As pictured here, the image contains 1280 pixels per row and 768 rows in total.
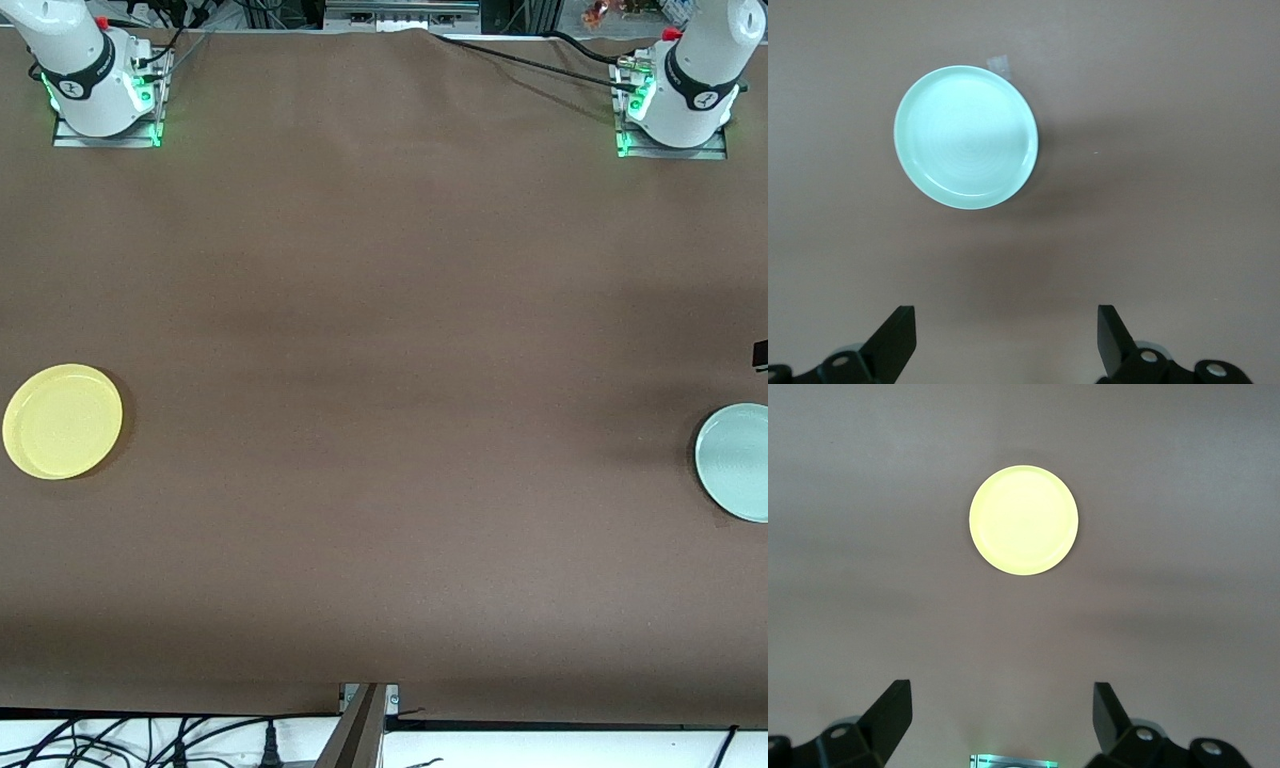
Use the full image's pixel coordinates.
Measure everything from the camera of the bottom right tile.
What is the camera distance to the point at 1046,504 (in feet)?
1.748

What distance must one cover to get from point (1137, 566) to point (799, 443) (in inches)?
24.71

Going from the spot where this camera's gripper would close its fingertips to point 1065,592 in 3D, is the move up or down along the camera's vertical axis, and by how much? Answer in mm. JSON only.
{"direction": "up", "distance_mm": 32}

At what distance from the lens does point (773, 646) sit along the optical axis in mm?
631

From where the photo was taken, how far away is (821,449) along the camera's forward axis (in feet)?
1.733

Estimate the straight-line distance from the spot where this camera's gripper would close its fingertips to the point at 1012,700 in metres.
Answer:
0.516

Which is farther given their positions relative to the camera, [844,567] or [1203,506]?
[844,567]

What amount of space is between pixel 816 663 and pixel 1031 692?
0.452 m

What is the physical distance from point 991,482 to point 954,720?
49.6 cm

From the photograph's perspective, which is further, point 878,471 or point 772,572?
point 772,572

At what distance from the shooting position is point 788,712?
67.3 centimetres

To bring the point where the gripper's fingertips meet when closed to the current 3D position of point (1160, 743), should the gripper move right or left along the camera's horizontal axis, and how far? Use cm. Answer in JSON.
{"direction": "right", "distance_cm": 5.5}

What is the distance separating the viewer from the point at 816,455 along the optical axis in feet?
1.742

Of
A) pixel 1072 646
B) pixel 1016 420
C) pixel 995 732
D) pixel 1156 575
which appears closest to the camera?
pixel 1016 420

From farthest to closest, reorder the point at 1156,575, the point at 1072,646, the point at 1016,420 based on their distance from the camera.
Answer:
the point at 1072,646
the point at 1156,575
the point at 1016,420

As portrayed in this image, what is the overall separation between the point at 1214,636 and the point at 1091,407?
1.544ft

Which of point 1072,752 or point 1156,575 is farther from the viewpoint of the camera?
point 1072,752

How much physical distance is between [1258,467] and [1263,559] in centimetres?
15.9

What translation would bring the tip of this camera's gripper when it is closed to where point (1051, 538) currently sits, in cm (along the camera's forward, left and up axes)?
(38.3, -5.4, 12.9)

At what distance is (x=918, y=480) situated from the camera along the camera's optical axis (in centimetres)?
53.5

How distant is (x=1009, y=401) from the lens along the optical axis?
49.7 centimetres

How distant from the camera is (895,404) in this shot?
506 millimetres

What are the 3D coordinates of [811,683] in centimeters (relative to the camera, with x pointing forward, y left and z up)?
(65.1, 45.6, -22.6)

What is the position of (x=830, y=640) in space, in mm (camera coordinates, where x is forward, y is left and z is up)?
(622, 398, -128)

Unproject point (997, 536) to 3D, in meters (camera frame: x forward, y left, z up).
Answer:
(0.551, 0.050, 0.073)

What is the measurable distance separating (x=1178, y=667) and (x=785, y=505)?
800mm

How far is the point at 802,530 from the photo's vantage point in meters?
0.566
